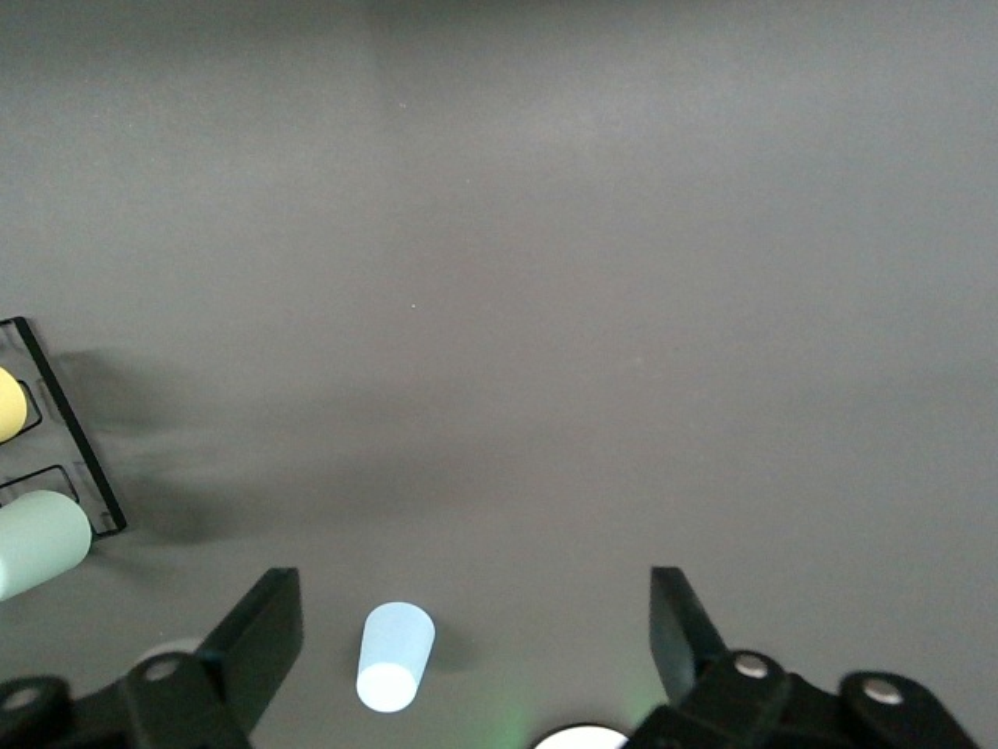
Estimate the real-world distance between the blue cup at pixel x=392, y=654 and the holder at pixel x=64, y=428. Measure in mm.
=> 387 millimeters
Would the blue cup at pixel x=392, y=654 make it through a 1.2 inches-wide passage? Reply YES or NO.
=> NO
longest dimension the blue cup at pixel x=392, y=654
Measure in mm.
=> 107 millimeters
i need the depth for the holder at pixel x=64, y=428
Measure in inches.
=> 23.0 inches
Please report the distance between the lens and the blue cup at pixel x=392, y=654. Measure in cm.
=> 57.1 centimeters
